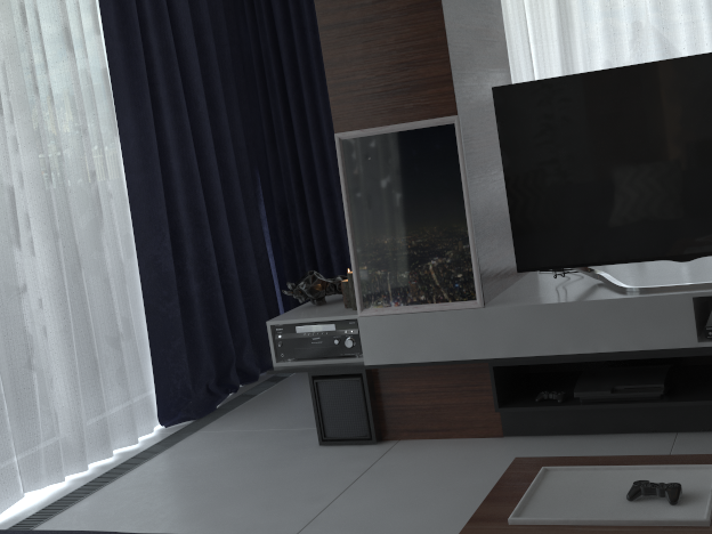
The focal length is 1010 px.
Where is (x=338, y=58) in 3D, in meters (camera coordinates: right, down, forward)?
(-0.07, -0.78, 3.75)

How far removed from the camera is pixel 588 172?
3.59m

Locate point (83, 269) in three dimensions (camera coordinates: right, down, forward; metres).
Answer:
(-1.14, 0.01, 4.34)

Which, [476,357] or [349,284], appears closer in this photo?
[476,357]

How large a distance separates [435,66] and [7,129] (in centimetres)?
167

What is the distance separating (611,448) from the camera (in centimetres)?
344

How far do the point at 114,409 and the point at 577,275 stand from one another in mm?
2044

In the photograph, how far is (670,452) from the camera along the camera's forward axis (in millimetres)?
3315

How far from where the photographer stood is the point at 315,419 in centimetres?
401

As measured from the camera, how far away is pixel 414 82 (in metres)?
3.65

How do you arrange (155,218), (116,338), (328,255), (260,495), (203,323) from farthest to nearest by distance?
1. (328,255)
2. (203,323)
3. (155,218)
4. (116,338)
5. (260,495)

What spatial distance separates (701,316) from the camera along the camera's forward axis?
11.5 feet

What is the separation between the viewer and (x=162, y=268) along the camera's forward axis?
471 centimetres

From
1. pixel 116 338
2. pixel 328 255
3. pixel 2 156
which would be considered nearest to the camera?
pixel 2 156

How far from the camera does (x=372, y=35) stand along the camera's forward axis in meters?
3.68

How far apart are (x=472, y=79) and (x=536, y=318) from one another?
95cm

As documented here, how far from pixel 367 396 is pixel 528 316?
73cm

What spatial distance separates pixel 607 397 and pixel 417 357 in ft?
2.34

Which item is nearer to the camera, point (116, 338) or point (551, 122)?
point (551, 122)

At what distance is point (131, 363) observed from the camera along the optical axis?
4.54 m

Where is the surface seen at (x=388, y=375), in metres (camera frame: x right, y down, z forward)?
(0.13, 0.42, 3.90)

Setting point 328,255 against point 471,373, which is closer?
point 471,373

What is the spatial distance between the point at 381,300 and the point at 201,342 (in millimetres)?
1452
